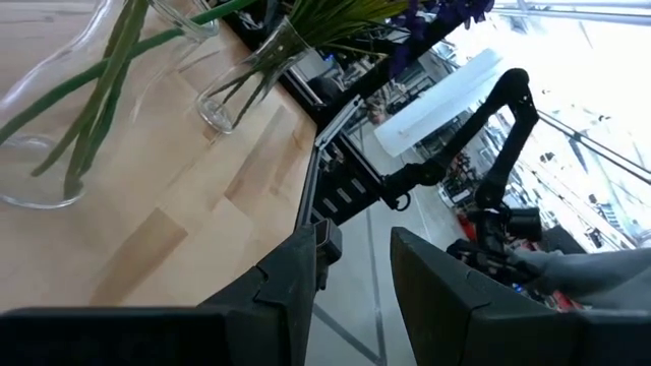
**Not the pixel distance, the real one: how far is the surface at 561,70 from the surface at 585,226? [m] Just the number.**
2.0

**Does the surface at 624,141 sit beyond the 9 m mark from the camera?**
no

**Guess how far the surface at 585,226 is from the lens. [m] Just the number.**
4.0

